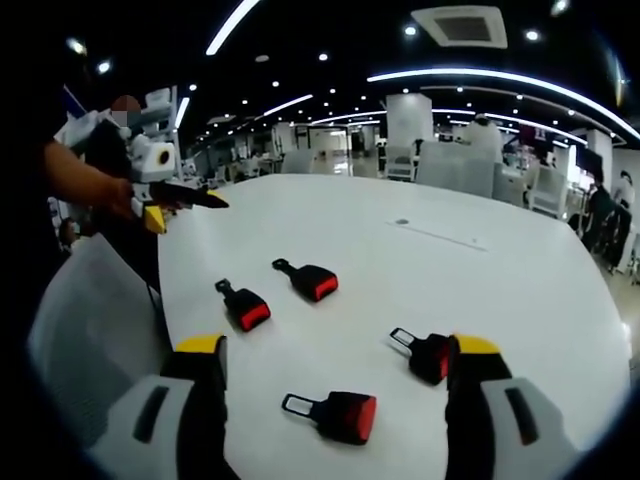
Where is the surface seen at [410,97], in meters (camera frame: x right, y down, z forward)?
(1.946, -3.484, 3.777)

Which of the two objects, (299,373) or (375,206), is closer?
(299,373)

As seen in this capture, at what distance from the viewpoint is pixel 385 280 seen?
0.35 m

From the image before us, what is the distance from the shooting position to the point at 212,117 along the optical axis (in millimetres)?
4665

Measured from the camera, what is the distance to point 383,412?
0.15m

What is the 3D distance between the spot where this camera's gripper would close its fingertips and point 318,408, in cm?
9.6

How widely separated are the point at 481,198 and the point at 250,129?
6832mm

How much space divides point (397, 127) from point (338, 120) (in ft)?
7.72

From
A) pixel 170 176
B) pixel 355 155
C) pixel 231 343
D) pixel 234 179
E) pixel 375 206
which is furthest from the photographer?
pixel 355 155

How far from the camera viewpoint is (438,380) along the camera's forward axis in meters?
0.17

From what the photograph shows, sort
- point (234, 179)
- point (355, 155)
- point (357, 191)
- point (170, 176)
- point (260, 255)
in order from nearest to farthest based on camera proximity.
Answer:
1. point (170, 176)
2. point (260, 255)
3. point (357, 191)
4. point (234, 179)
5. point (355, 155)

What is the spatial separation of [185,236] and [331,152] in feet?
20.11

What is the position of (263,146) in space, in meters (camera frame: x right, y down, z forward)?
(-2.034, -3.186, 6.015)

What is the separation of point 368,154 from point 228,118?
445.5 centimetres

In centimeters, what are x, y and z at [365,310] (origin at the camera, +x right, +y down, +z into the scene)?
(5.4, 9.1, 28.8)

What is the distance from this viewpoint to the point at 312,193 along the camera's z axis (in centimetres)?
95.9

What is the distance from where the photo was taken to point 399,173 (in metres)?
2.85

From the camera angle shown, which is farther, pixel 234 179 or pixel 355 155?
pixel 355 155

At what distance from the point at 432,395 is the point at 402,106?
5434 millimetres

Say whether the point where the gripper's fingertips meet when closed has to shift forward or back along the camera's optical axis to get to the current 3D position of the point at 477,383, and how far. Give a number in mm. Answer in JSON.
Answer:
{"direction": "back", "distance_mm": 70}

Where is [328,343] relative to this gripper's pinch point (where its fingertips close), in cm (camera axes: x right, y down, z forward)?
(-0.3, 5.8, 11.6)

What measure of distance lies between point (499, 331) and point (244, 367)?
0.34m

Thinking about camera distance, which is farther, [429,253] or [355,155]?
[355,155]

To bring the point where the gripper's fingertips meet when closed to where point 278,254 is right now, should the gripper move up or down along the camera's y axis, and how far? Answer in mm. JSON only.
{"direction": "up", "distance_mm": 44}

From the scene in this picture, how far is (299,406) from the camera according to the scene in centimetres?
16.7

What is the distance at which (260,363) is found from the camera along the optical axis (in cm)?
21.6

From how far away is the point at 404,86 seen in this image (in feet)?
12.51
